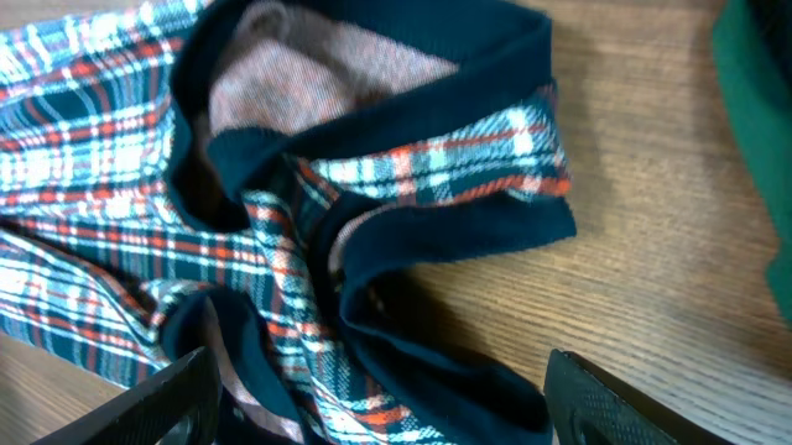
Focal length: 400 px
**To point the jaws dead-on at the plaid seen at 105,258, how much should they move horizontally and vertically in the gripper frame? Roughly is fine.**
Left 0.18 m, then down 0.05 m

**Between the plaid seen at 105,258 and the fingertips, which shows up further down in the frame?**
The fingertips

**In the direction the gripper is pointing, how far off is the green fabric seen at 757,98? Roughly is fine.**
~0.05 m

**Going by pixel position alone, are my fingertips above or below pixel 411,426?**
Above

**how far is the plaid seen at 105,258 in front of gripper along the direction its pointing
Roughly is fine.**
~0.14 m

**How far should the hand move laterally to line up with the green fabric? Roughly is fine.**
Right 0.11 m

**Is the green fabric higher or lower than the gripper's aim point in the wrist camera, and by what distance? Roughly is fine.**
Up 0.06 m

